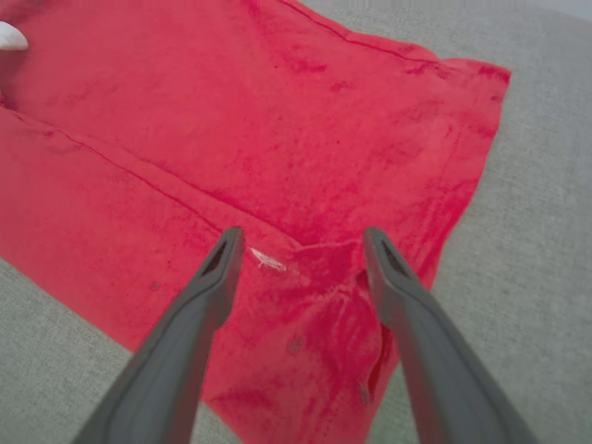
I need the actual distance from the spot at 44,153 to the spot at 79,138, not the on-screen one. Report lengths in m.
0.022

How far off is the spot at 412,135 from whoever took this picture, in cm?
17.5

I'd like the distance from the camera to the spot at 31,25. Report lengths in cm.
22.5

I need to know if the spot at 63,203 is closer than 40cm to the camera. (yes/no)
Yes.

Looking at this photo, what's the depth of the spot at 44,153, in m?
0.178

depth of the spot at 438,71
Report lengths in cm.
19.4

